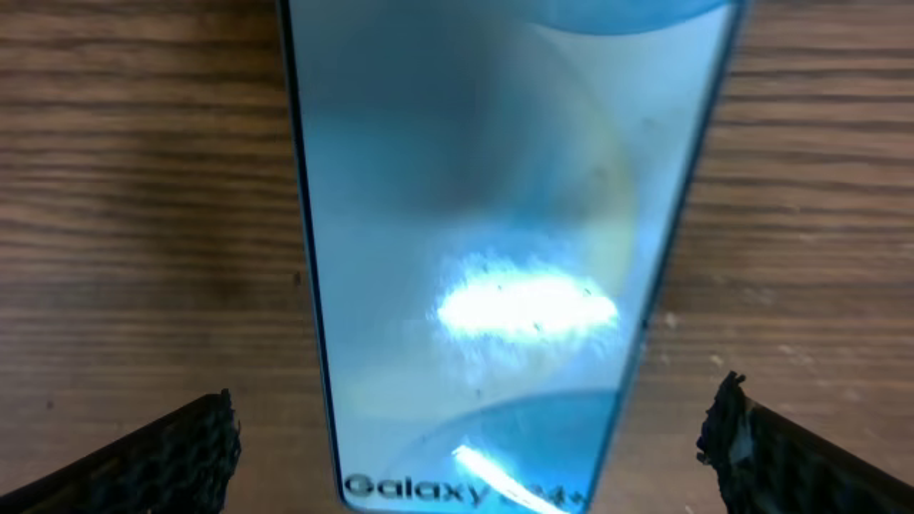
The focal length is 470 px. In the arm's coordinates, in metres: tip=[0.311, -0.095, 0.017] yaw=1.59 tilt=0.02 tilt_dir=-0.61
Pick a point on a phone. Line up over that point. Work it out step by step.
Phone: pixel (500, 116)
Where the gripper would land: (456, 345)
Gap right in the picture ≈ 0.008 m
Gap up in the picture ≈ 0.057 m
Picture right, in the arm's axes = (cos(yaw), sin(yaw)) = (cos(1.59), sin(1.59)) = (-0.019, 1.000)
Picture up, in the arm's axes = (-sin(yaw), cos(yaw)) = (-1.000, -0.019)
Move = gap right · picture right + gap up · picture up = 0.008 · (-0.019, 1.000) + 0.057 · (-1.000, -0.019) = (-0.057, 0.007) m
Target = tip + move = (0.311, -0.095) + (-0.057, 0.007) = (0.254, -0.088) m
Distance to move = √((-0.057)² + 0.007²) = 0.057 m
Lined up before the move (within 0.02 m)? 0.057 ≥ 0.02, so no
